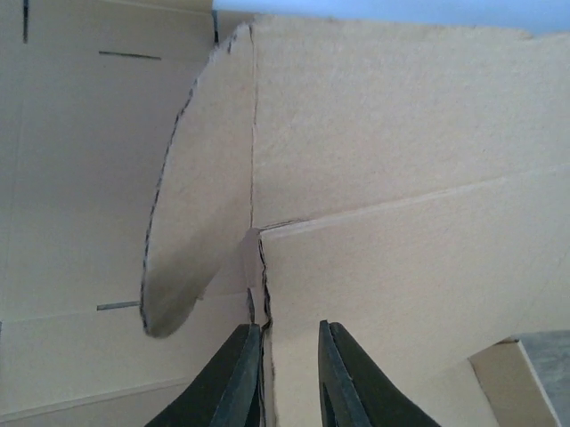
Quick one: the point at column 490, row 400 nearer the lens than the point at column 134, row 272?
no
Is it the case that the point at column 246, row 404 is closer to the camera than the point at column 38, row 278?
yes
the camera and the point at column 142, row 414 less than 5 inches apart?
no
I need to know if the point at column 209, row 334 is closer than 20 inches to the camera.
yes
